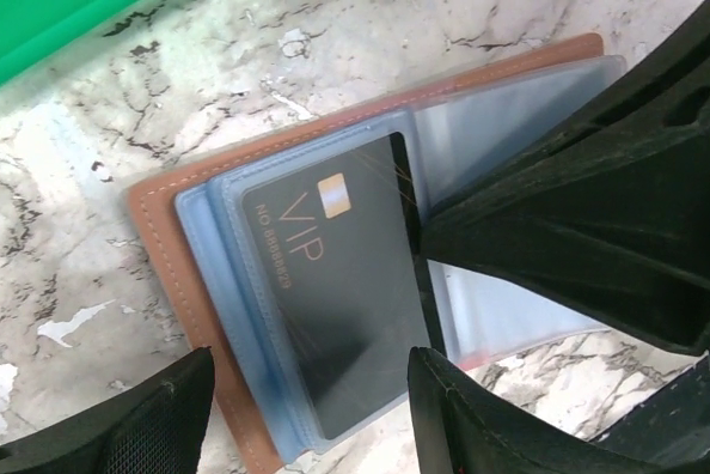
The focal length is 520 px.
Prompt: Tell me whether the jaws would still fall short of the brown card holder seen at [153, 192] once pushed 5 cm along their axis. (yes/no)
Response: No.

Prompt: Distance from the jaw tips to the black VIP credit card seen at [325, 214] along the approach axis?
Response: About 3.0 cm.

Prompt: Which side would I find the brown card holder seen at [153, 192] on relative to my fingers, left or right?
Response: Left.

